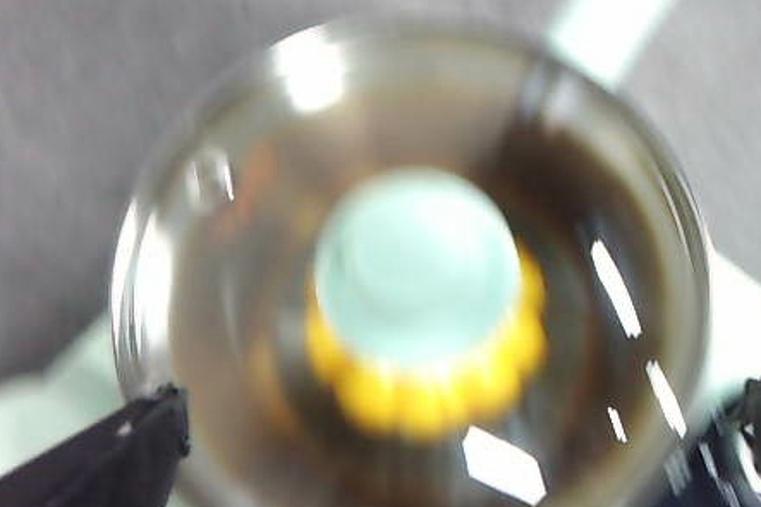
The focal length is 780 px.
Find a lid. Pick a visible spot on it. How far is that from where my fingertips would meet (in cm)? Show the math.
Where the fingertips would meet: at (474, 404), depth ≈ 12.3 cm
Lid: at (411, 263), depth ≈ 16.7 cm
Ahead = object depth − fingertip depth = 16.7 − 12.3 = 4.4 cm
Right of the fingertips ≈ -1.3 cm
Down from the fingertips ≈ -2.0 cm
Straight-line distance = √(ahead² + right² + down²) = √(4.4² + (-1.3)² + (-2.0)²) = 5.0 cm
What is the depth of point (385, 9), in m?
0.386
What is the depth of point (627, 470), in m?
0.198
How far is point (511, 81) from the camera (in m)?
0.230
